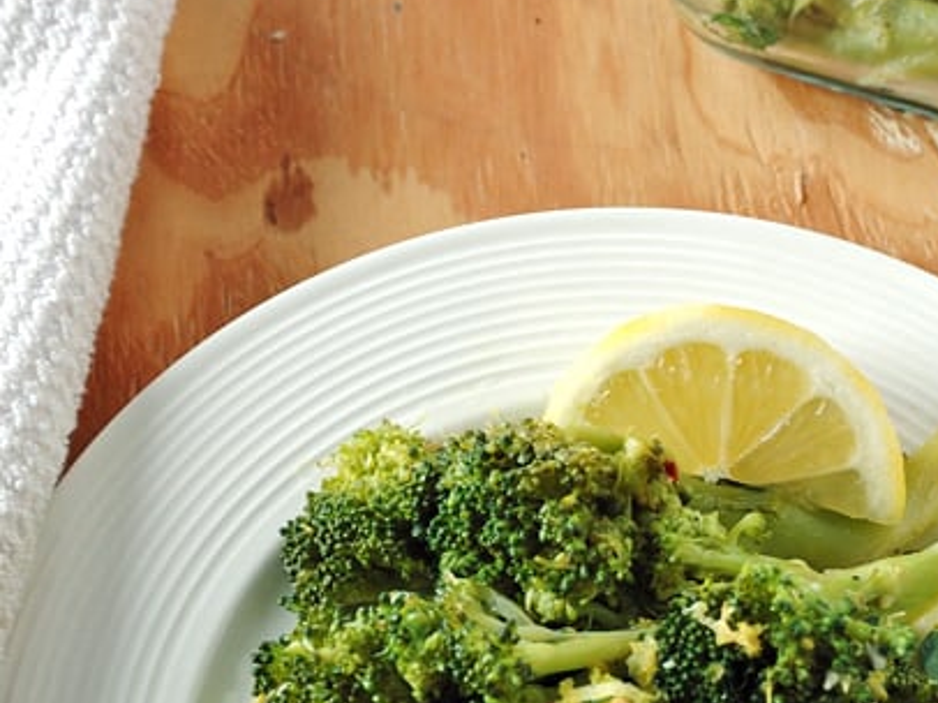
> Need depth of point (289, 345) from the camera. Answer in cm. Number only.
61.0
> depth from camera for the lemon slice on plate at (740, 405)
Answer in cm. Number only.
57.5
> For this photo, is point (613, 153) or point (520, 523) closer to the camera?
point (520, 523)
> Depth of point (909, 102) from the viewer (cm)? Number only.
67.6
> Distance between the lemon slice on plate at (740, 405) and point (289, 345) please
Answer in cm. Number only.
9.9
